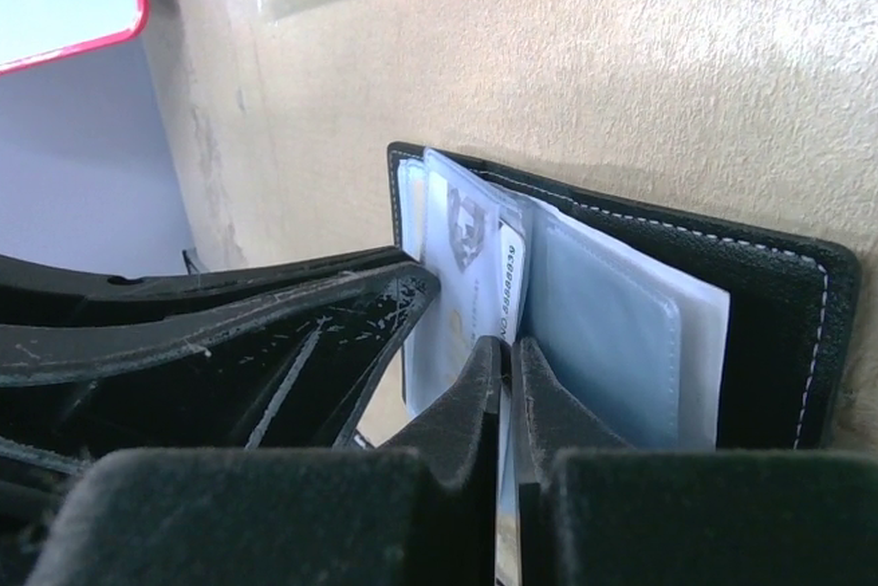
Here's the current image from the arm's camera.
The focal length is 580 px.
**Question:** From where this photo was taken, how far away is the card holder located at (788, 276)?
**Answer:** Approx. 9.3 cm

**Question:** Please say if the card holder located at (788, 276) is on the left or right of the tool.
**Answer:** Right

